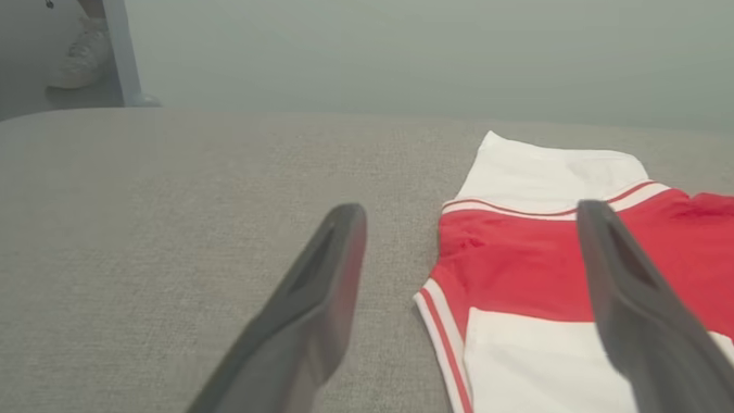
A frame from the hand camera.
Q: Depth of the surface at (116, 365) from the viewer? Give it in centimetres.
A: 25.1 cm
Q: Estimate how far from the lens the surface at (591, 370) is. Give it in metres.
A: 0.221 m
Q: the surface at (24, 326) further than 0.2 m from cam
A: yep
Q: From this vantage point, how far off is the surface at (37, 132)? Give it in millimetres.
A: 465 mm
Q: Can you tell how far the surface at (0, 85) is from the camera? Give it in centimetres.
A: 159.8 cm
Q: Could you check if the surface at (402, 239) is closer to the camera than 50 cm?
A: yep
